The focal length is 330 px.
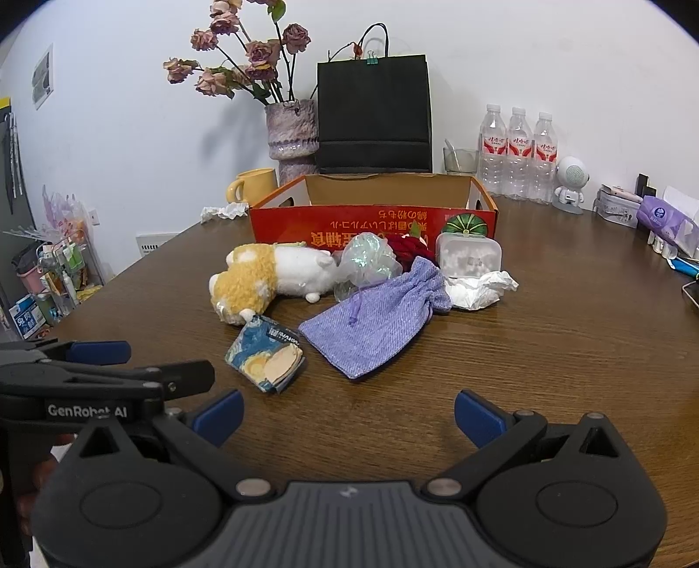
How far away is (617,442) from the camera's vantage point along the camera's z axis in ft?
0.199

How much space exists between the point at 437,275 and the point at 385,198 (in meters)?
0.345

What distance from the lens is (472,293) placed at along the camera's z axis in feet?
0.977

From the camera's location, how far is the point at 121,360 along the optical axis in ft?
0.677

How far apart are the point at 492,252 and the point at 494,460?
0.276 meters

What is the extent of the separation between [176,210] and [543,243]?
3.842 feet

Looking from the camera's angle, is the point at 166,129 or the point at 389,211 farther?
the point at 166,129

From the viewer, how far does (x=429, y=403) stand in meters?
0.220

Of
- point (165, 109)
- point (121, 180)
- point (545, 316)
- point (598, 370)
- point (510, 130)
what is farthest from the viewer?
point (121, 180)

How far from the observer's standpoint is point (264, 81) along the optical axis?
603 millimetres

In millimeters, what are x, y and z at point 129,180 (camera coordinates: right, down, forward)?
(-921, -561, 1040)

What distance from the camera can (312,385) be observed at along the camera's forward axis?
0.243 m

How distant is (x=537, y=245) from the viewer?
0.440 m

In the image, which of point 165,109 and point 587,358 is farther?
point 165,109

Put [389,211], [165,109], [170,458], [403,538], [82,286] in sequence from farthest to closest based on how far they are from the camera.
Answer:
[82,286] > [165,109] > [389,211] > [170,458] > [403,538]

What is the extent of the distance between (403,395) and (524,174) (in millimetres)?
662

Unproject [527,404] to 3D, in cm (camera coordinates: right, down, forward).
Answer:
(13.0, 6.6, 20.8)

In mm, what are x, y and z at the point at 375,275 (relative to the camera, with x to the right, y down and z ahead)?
(23, -37, 305)

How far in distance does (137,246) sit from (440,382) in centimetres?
149.3

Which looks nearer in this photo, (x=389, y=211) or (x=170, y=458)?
(x=170, y=458)

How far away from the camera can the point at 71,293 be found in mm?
1279

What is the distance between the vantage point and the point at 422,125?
0.583 meters

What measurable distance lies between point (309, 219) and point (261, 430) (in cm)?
28.2
